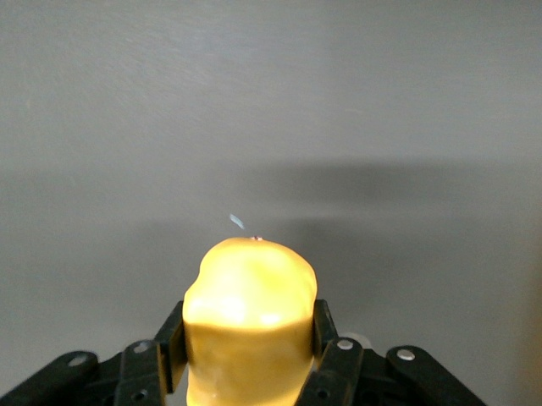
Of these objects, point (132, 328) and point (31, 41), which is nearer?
point (31, 41)

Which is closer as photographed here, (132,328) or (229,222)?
(229,222)

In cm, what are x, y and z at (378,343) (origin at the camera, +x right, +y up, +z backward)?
(8.9, -11.7, -27.7)

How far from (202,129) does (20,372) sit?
0.275 m

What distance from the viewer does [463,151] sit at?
0.236 metres

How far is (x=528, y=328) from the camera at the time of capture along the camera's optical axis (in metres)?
0.271

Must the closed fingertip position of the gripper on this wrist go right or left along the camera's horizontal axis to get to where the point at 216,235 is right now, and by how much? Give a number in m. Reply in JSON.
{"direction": "left", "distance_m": 0.034}

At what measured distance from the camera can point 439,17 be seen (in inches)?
8.44

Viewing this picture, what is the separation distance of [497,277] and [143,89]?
30.6 centimetres

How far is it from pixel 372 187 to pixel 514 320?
0.169m

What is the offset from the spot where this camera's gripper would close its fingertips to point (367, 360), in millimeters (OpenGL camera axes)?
(43, 9, 52)

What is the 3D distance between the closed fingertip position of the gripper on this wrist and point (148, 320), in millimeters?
151

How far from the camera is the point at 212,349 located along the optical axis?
133 mm

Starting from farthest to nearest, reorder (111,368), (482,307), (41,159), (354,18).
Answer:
(482,307) → (41,159) → (354,18) → (111,368)

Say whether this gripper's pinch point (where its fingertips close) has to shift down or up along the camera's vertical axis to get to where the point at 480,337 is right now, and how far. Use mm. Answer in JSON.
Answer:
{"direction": "down", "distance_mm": 48}

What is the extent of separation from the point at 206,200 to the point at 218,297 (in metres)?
0.126

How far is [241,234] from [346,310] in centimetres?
10.8

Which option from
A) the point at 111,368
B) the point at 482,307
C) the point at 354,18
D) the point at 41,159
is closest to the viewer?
the point at 111,368

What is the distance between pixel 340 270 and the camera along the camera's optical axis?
0.856ft

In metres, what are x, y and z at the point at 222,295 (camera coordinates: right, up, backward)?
(-0.021, -0.036, -0.134)

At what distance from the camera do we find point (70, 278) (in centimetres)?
26.8

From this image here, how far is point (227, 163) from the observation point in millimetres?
242

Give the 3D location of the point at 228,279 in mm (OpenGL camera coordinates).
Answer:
(-19, -30, -137)

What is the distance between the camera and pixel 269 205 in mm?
249

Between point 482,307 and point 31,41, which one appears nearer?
point 31,41

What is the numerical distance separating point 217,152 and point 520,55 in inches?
8.55

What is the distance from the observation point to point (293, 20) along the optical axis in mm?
217
